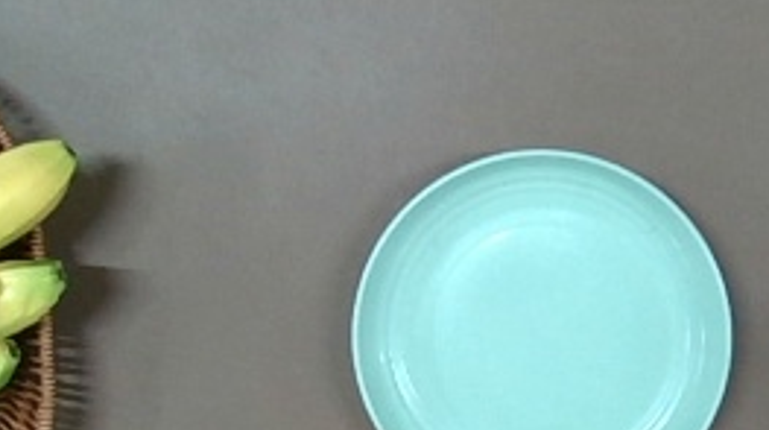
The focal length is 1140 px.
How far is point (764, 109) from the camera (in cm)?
59.6
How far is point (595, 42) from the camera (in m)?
0.59
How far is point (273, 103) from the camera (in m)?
0.60
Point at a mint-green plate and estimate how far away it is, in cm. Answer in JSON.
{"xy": [542, 323], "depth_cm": 61.1}
